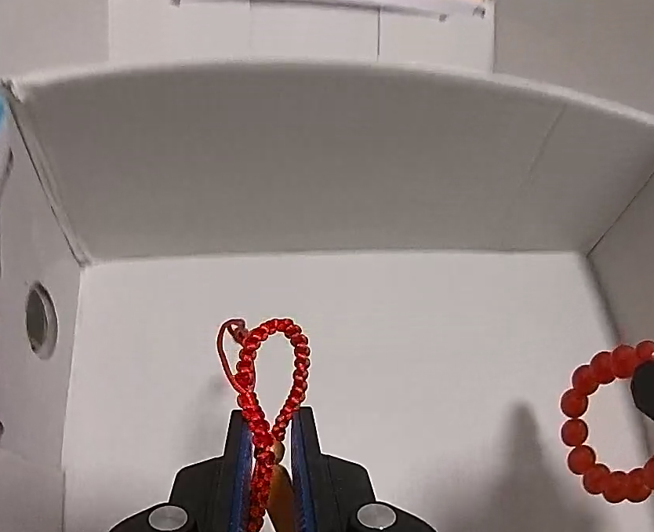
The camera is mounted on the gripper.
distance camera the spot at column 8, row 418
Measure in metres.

0.136

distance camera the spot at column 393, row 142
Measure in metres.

0.207

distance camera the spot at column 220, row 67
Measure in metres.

0.162

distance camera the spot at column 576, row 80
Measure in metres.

0.304

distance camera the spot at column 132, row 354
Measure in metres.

0.216

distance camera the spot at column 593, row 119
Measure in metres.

0.204

